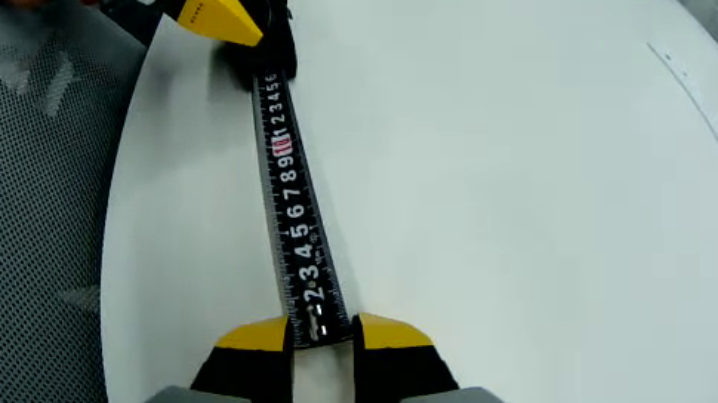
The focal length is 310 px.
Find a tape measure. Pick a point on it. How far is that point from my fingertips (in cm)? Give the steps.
Where the fingertips would meet: pixel (335, 312), depth ≈ 12.5 cm
Tape measure: pixel (319, 317), depth ≈ 11.5 cm
Ahead = object depth − fingertip depth = 11.5 − 12.5 = -1.0 cm
Right of the fingertips ≈ -0.7 cm
Down from the fingertips ≈ -0.3 cm
Distance = √(ahead² + right² + down²) = √((-1.0)² + (-0.7)² + (-0.3)²) = 1.3 cm
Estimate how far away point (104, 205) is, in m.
0.204
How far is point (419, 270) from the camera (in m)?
0.134
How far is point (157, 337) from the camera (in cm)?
12.9
